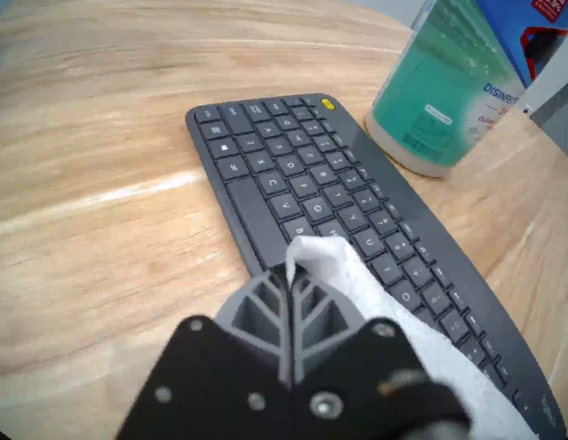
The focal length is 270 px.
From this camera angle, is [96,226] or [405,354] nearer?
[405,354]

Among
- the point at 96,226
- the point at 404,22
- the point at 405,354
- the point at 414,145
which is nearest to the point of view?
the point at 405,354

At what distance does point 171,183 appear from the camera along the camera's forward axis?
6.39 inches

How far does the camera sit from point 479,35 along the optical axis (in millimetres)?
144

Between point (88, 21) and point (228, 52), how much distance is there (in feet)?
0.571

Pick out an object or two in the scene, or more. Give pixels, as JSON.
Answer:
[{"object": "white disinfecting wipe", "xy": [359, 290]}]

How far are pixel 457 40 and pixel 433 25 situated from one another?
0.083ft

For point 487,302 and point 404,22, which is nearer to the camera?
point 487,302

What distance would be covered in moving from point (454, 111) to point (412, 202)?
80mm

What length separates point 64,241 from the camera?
12.5 centimetres

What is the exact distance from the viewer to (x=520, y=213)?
26.7 centimetres

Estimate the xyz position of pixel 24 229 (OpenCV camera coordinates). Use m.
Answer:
(-0.137, 0.007, 0.120)

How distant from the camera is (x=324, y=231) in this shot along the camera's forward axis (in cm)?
15.4

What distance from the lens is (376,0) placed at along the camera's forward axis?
1.697 m

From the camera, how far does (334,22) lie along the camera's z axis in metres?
0.462

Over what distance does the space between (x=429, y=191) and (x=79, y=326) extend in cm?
26.6

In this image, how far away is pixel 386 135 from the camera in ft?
0.766

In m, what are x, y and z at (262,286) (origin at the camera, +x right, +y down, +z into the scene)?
(-0.008, 0.024, 0.097)
